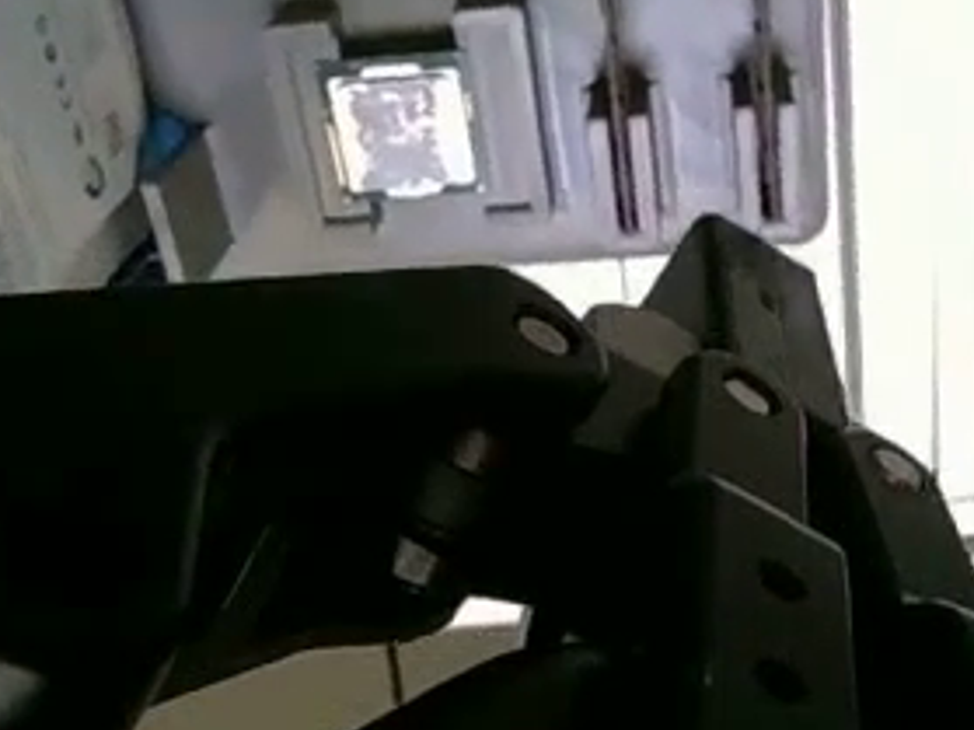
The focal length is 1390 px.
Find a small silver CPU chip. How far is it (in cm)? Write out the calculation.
Position in the image: (403, 127)
Opposite edges: (331, 138), (470, 120)
Span in the image = √((470 - 331)² + (138 - 120)²) = 140 px
Physical span ≈ 3.6 cm
Distance = focal length × physical span / span in the image = 1390 × 3.6 / 140 = 35.7 cm
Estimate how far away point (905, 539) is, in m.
0.11
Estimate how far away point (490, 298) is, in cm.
11.3
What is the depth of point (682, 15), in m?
0.34
